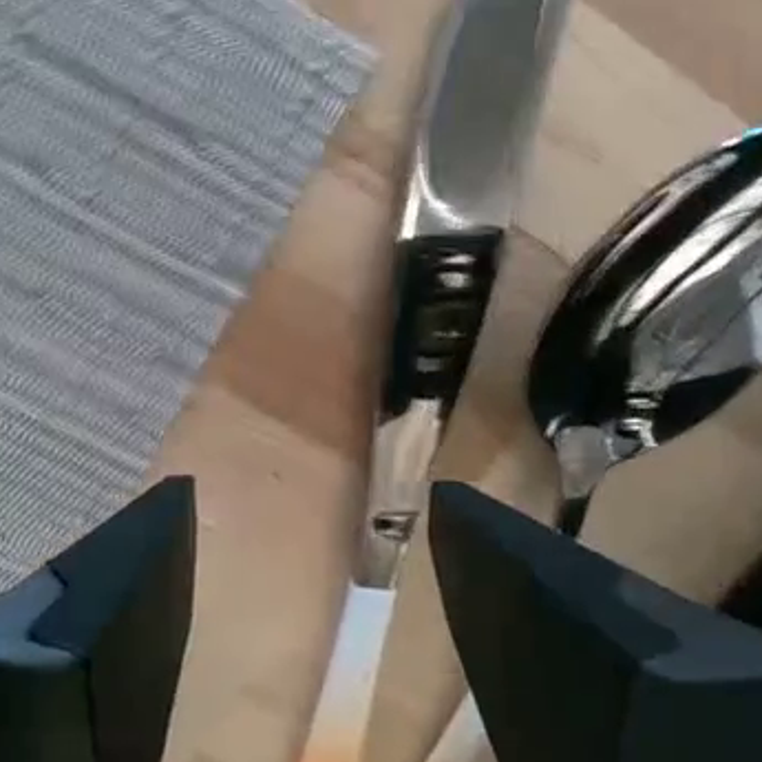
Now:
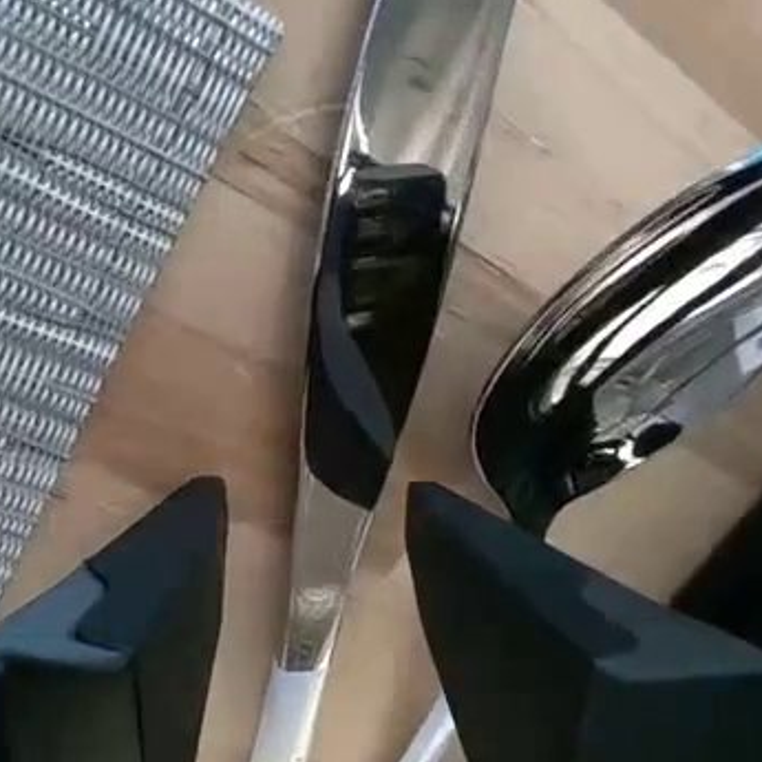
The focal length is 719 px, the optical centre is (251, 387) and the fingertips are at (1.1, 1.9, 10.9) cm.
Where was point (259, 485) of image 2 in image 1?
[345, 417]
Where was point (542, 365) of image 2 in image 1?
[576, 321]
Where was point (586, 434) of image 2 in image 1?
[624, 385]
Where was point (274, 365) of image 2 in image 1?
[365, 316]
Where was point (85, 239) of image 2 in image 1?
[225, 201]
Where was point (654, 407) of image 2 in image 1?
[684, 364]
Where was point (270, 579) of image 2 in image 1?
[350, 500]
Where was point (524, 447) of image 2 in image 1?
[570, 395]
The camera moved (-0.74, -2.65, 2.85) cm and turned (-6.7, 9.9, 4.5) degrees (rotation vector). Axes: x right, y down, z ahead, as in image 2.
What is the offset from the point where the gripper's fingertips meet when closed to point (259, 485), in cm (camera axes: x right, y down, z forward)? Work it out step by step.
In image 1: (345, 417)
Lens distortion: small
Without the rotation = (345, 417) rotated by (6.7, -9.9, -4.5) degrees = (219, 330)
Disparity in y = 330 − 485 = -155 px
Pixels from centre = 330 − 387 = -57 px
Depth = (focal length × move down − pixels from centre × move ahead) ÷ disparity = (719 × (-2.65) − (-57) × 2.85) ÷ (-155) = (-1905.35 − (-162.45)) ÷ (-155) = -1742.9 ÷ (-155) = 11.2 cm
Right of the camera = (x − centre x) × depth ÷ focal length = (259 − 251) × 11.2 ÷ 719 = 0.1 cm
Down from the camera = (y − centre y) × depth ÷ focal length = (485 − 387) × 11.2 ÷ 719 = 1.5 cm
From the fingertips = (right, down, depth) − fingertips = (0.1, 1.5, 11.2) − (1.1, 1.9, 10.9) = (-1.0, -0.4, 0.3) cm
Between the fingers? yes
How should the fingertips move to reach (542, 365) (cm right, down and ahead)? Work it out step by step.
In image 1: (576, 321)
Lens distortion: small
Without the rotation = (576, 321) rotated by (6.7, -9.9, -4.5) degrees = (432, 222)
Disparity in y = 222 − 365 = -143 px
Pixels from centre = 222 − 387 = -165 px
Depth = (focal length × move down − pixels from centre × move ahead) ÷ disparity = (719 × (-2.65) − (-165) × 2.85) ÷ (-143) = (-1905.35 − (-470.25)) ÷ (-143) = -1435.1 ÷ (-143) = 10.0 cm
Right of the camera = (x − centre x) × depth ÷ focal length = (542 − 251) × 10.0 ÷ 719 = 4.0 cm
Down from the camera = (y − centre y) × depth ÷ focal length = (365 − 387) × 10.0 ÷ 719 = -0.3 cm
From the fingertips = (right, down, depth) − fingertips = (4.0, -0.3, 10.0) − (1.1, 1.9, 10.9) = (2.9, -2.2, -0.9) cm
Between the fingers? no
